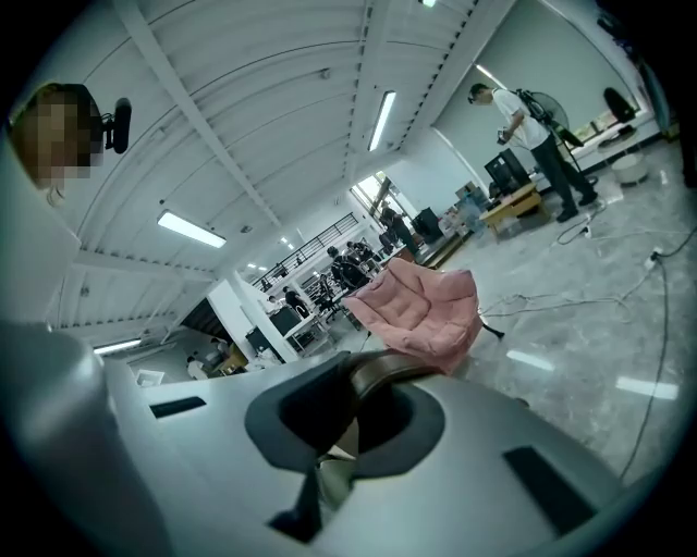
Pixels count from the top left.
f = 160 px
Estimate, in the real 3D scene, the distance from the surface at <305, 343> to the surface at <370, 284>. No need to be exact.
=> Estimated: 9 feet.
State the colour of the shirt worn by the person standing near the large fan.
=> The person is wearing a white shirt.
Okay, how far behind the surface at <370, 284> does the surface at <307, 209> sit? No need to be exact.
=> 7 feet farther.
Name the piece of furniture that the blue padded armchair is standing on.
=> The armchair is pink, and it's on the floor.
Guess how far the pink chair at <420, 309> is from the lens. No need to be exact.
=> I'd estimate 4 feet.
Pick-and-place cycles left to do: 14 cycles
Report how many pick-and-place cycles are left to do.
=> 14 cycles
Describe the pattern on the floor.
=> The floor is grey with a marbled pattern.
